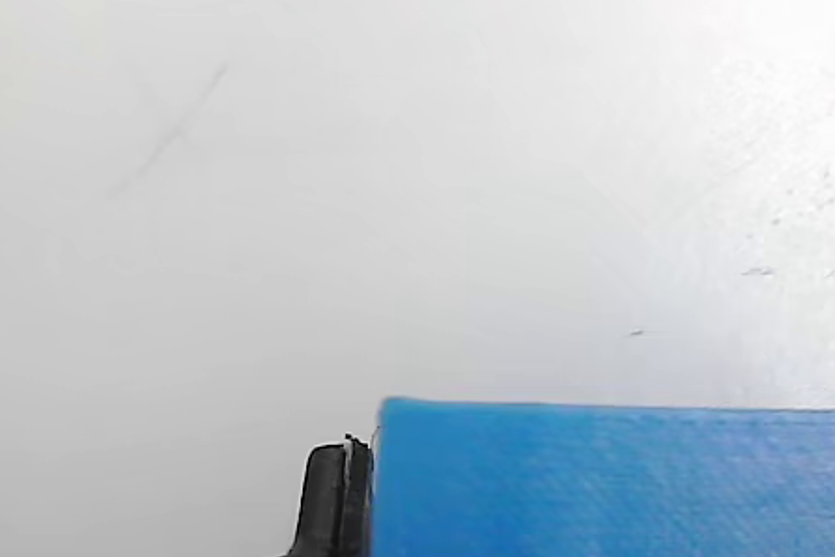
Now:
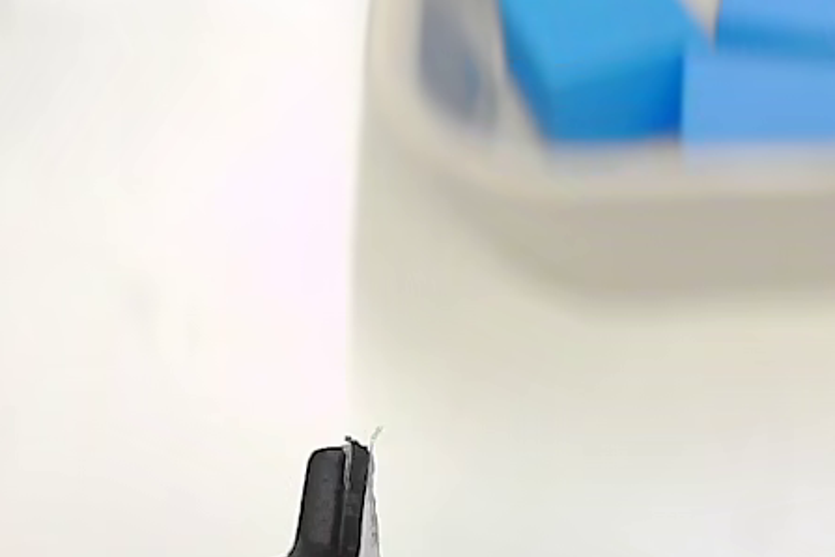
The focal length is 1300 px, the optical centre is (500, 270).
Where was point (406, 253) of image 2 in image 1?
out of view
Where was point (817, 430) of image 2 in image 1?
out of view
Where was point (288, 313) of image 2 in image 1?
out of view
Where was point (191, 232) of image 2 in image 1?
out of view
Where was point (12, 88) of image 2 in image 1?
out of view
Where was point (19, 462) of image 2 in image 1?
out of view
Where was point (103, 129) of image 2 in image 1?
out of view
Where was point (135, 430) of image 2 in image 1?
out of view
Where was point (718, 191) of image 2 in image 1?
out of view
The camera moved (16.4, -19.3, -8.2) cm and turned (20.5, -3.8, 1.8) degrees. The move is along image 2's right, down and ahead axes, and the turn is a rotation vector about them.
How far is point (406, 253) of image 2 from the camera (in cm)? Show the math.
Same point in image 1: out of view, so can't triangulate
Depth ≈ 37.4 cm
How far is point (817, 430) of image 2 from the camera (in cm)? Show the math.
Same point in image 1: out of view, so can't triangulate
Depth ≈ 33.4 cm
